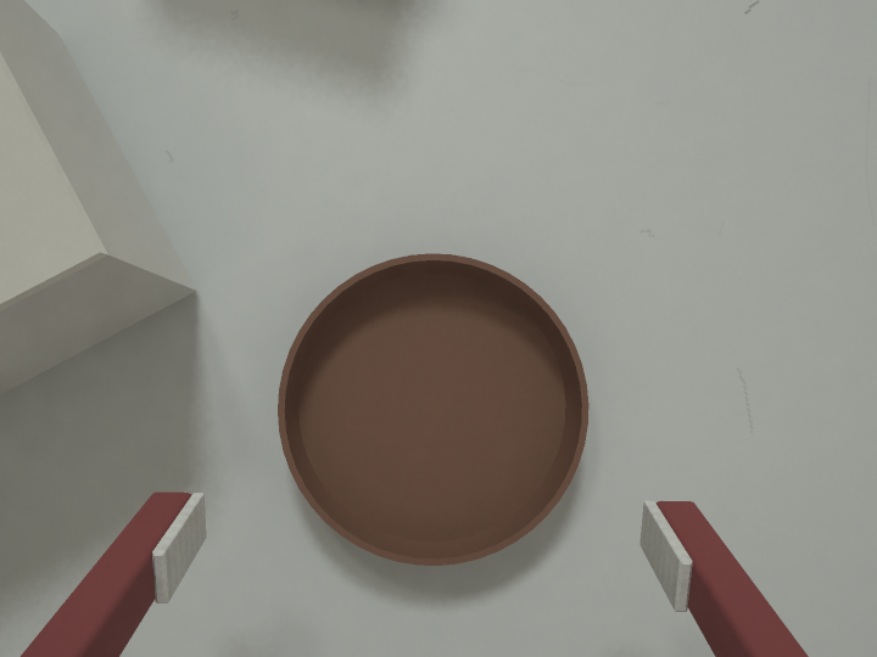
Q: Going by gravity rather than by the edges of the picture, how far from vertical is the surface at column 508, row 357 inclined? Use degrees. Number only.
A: 90
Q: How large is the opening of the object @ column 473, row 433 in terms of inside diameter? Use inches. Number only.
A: 2.7
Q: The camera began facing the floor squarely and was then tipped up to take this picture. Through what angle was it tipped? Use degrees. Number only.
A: 4
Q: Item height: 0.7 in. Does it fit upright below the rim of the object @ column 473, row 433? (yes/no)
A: No
